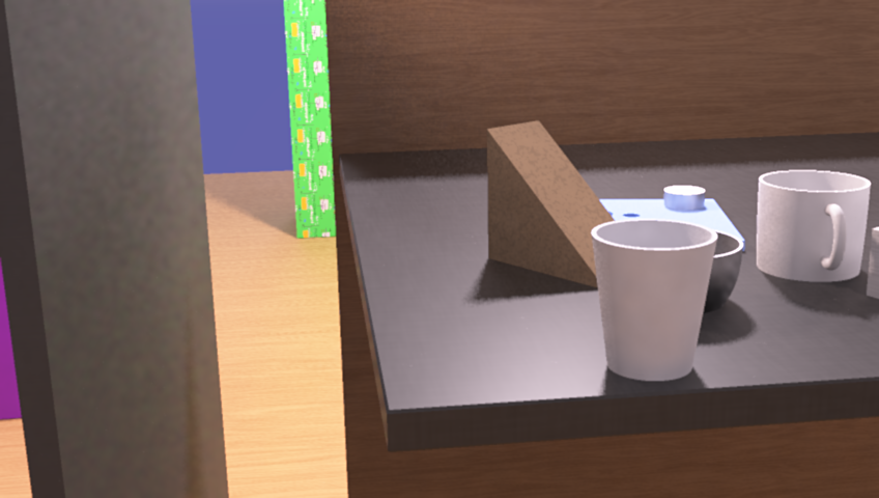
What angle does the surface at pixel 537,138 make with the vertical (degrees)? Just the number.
49

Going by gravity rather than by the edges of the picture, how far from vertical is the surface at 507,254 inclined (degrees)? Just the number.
0

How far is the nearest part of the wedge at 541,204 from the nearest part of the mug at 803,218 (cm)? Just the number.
10

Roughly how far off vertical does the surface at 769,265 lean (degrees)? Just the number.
3

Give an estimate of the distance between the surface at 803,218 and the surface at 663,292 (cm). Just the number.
28

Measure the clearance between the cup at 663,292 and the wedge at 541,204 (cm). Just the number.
15

